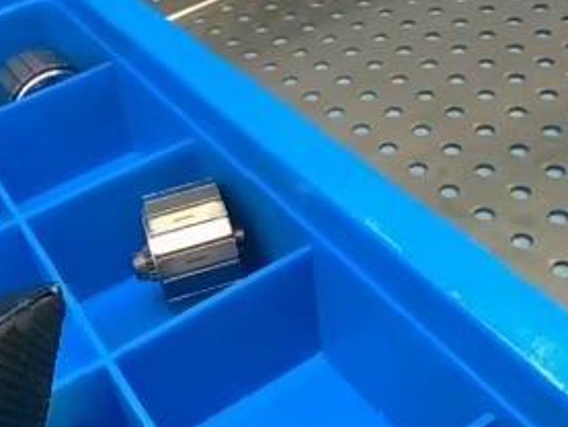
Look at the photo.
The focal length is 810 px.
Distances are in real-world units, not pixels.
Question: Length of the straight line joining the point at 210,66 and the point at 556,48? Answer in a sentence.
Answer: Measured in 3D, the distance from the point at 210,66 to the point at 556,48 is 17 cm.

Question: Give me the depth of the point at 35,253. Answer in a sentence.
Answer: The distance between the lens and the point at 35,253 is 20 cm.

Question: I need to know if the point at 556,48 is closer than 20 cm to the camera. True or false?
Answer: False.

